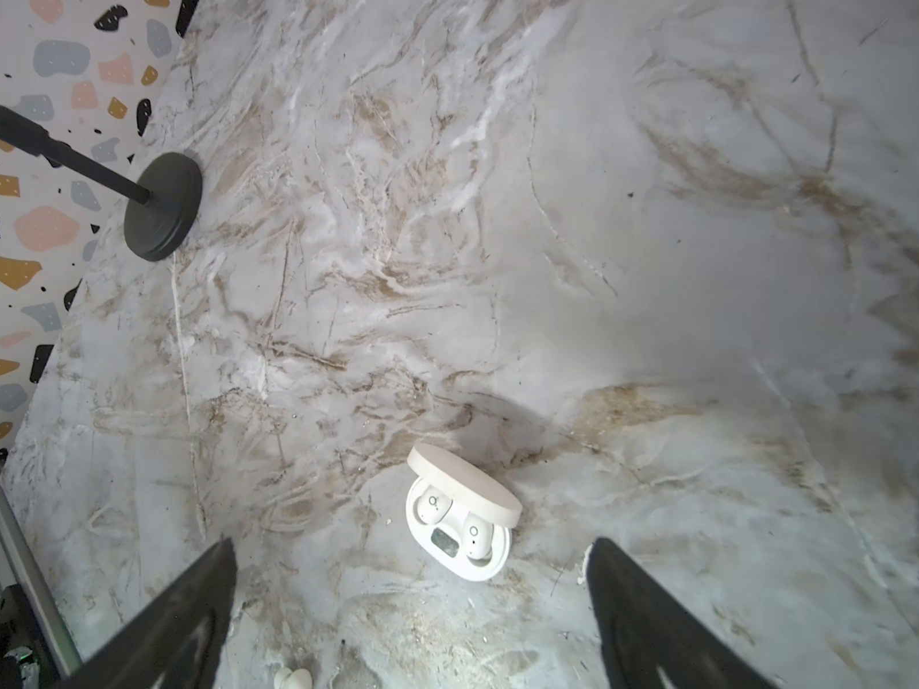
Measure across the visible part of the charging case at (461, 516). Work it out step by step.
Real size ≈ 5.8 cm
Endpoints: (412, 484), (509, 549)
Size in the image = √((509 - 412)² + (549 - 484)²) = 117 px
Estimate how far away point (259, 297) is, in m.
0.334
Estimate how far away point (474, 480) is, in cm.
18.3
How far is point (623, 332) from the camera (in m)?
0.201
